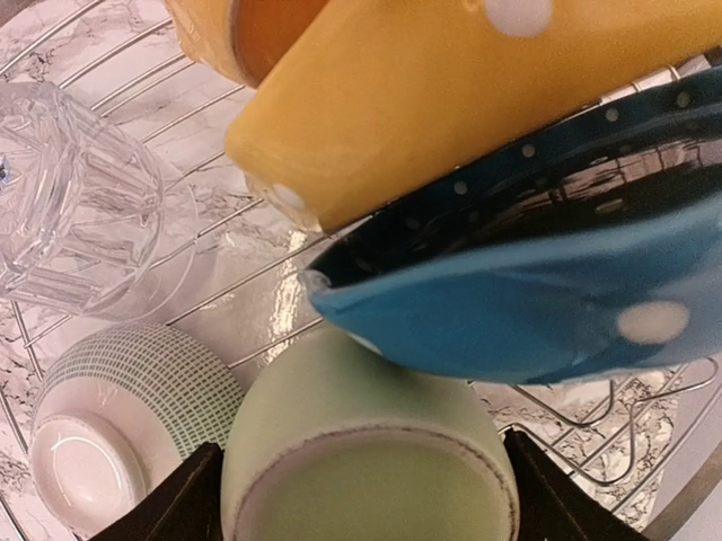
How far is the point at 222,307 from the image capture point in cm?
18.9

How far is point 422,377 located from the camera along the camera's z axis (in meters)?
0.08

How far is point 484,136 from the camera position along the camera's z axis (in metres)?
0.04

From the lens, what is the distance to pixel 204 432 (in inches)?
4.95

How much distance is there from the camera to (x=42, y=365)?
17.6cm

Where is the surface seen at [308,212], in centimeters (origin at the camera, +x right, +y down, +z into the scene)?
(-0.8, -1.1, 7.4)

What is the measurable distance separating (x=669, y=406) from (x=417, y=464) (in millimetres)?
264

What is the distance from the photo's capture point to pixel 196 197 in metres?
0.20

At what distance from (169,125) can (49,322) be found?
0.14 m

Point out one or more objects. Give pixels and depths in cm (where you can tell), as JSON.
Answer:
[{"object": "small pale bowl", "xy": [125, 418], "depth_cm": 11.0}, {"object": "pale green mug", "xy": [361, 452], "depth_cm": 6.2}, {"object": "blue dotted plate", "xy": [542, 283], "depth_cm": 3.6}, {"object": "clear glass", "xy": [68, 203]}]

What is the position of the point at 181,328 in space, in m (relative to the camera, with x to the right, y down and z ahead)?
(-0.088, 0.031, 0.186)

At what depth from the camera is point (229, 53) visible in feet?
0.32

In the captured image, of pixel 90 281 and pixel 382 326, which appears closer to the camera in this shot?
pixel 382 326

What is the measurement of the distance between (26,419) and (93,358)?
0.422ft

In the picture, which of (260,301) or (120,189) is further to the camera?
(260,301)

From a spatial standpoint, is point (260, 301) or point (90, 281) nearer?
point (90, 281)

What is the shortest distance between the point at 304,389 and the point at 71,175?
81 mm

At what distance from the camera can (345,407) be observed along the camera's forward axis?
2.63 inches
